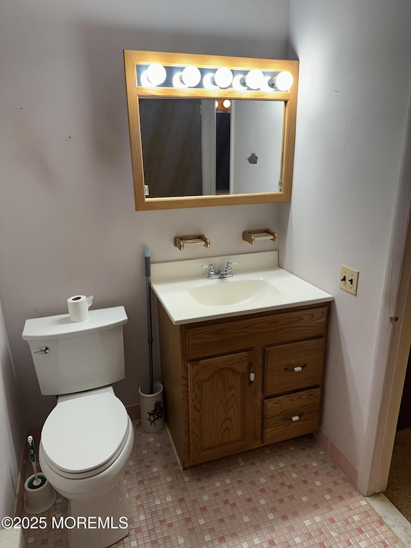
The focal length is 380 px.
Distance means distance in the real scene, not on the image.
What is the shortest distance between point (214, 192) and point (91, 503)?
4.89 feet

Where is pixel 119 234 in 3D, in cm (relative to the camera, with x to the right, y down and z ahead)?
(-44, -20, 194)

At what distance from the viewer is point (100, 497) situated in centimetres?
154

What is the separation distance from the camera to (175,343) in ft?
5.53

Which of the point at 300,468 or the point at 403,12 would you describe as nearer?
the point at 403,12

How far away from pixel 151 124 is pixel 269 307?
99 centimetres

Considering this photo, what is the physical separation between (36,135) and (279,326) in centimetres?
139

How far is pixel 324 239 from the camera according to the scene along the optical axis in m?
1.79

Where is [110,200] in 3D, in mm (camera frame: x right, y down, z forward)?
(-472, -368, 1875)

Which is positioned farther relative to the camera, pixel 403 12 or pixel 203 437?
pixel 203 437

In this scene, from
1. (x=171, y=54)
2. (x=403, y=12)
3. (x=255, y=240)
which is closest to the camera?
(x=403, y=12)

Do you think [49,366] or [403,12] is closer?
[403,12]

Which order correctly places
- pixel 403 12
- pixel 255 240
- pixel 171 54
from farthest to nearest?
pixel 255 240
pixel 171 54
pixel 403 12

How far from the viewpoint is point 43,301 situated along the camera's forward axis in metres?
1.89

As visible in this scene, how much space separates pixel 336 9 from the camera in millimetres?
1528

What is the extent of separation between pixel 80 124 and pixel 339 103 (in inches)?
45.2

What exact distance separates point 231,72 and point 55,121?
838mm

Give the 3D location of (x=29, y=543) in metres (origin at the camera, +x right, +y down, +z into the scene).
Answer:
(-0.73, 1.11, 1.55)

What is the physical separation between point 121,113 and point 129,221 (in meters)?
0.51

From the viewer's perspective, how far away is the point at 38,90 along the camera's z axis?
1.64 meters

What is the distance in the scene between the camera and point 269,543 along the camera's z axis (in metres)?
1.54

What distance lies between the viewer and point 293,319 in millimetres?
1754

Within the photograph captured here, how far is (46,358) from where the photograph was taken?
5.66ft
